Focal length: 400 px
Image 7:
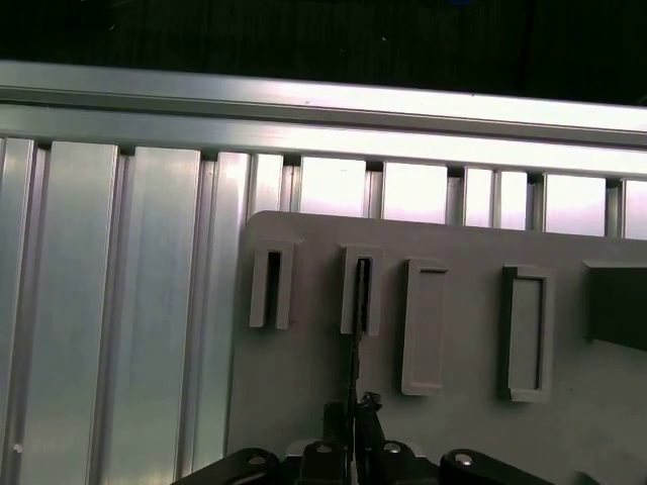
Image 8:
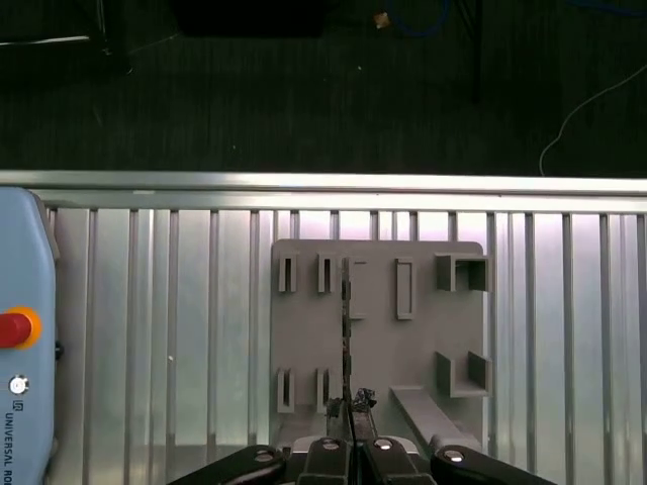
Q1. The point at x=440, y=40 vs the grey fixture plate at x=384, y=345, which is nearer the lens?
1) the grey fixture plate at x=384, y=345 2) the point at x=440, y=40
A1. 1

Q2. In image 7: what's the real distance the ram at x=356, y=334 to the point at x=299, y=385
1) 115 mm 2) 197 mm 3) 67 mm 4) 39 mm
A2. 4

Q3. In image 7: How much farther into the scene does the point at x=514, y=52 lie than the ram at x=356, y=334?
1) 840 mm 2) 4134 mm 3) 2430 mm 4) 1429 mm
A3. 1

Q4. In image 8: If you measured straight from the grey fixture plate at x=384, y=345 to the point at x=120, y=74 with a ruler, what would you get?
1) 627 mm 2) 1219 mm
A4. 2

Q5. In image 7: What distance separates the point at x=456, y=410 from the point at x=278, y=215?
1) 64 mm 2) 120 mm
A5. 2

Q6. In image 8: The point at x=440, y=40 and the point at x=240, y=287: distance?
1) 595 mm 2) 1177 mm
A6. 2

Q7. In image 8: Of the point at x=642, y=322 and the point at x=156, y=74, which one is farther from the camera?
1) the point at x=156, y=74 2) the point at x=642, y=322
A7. 1

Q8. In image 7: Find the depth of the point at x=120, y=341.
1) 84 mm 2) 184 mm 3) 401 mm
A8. 2

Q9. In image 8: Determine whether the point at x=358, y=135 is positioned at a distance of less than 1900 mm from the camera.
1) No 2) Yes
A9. 2

